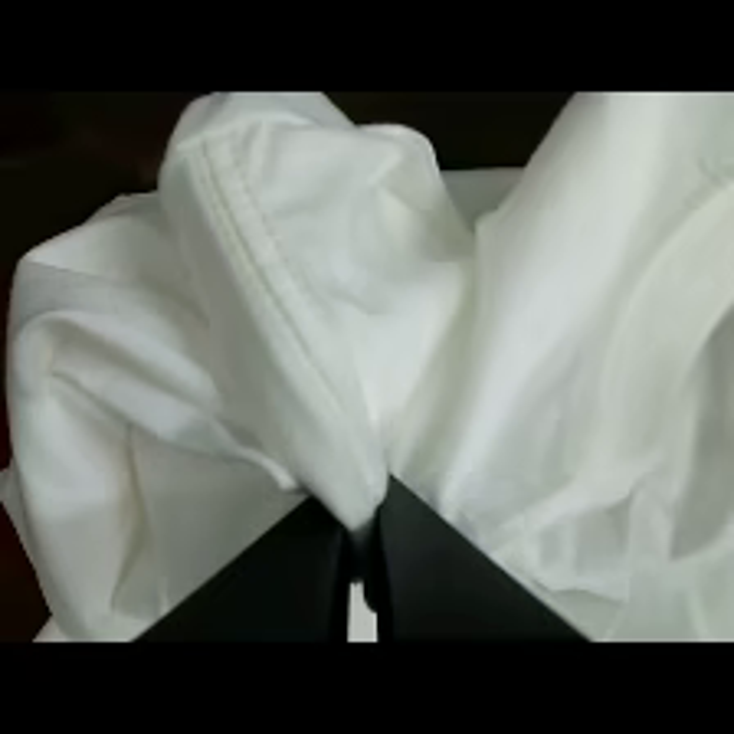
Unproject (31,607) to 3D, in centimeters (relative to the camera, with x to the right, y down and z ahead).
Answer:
(-9.3, 6.8, 23.4)

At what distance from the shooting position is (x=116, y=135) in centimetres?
19.1

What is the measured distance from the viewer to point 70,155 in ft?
0.62

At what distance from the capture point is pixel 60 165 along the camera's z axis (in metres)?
0.19

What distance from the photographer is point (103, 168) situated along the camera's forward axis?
0.19 metres

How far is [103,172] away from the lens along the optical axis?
0.635 ft

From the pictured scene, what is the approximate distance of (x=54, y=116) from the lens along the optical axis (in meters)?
0.18

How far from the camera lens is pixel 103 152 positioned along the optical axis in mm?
192

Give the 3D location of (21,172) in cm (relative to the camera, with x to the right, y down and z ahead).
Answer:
(-7.6, -4.9, 18.7)

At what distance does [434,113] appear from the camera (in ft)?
0.72

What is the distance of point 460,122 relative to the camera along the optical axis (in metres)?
0.22
